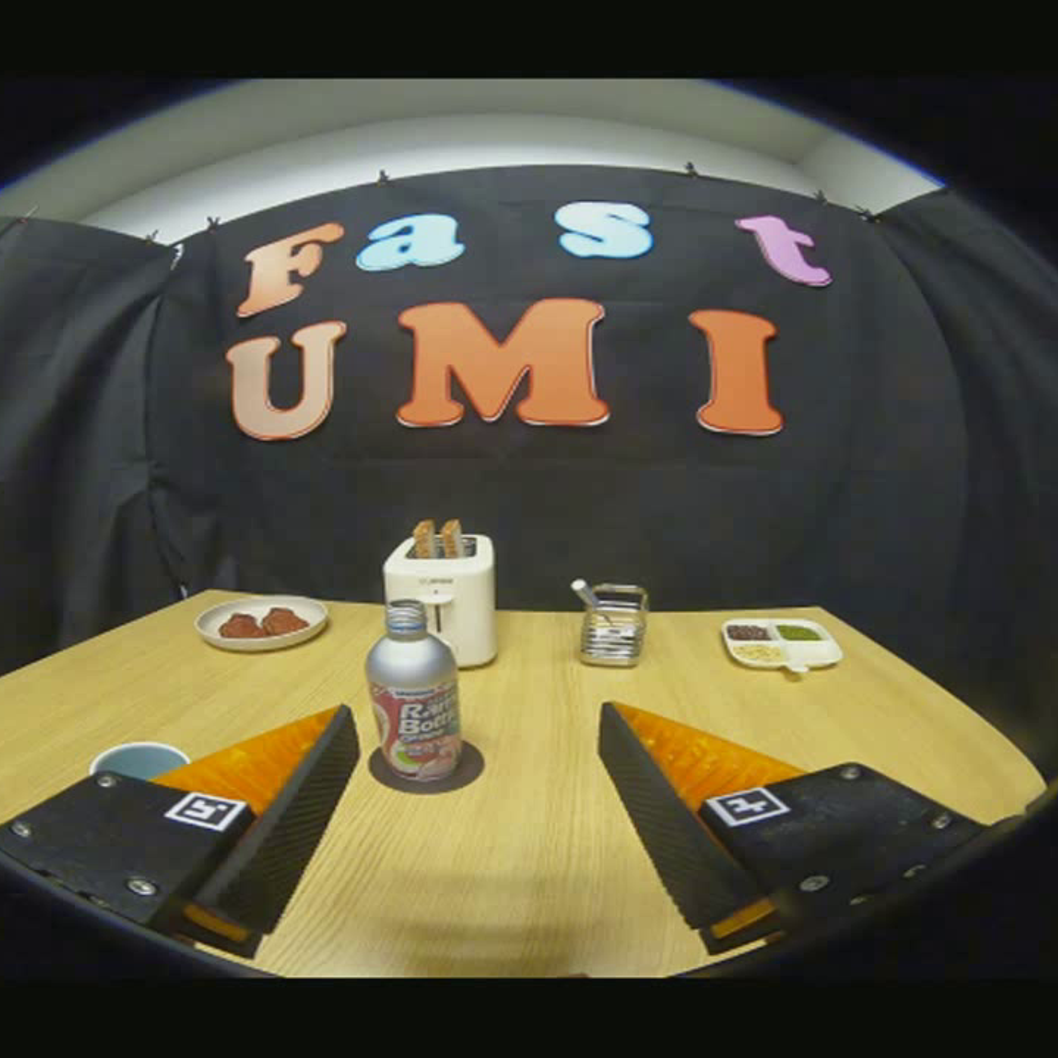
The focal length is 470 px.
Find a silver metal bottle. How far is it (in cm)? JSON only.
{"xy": [413, 710], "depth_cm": 33.0}
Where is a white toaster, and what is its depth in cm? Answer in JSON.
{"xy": [444, 598], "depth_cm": 58.5}
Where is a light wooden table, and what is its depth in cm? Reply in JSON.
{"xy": [526, 869], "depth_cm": 24.7}
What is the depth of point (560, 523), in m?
0.838
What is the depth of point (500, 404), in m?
0.815
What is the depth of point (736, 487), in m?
0.746
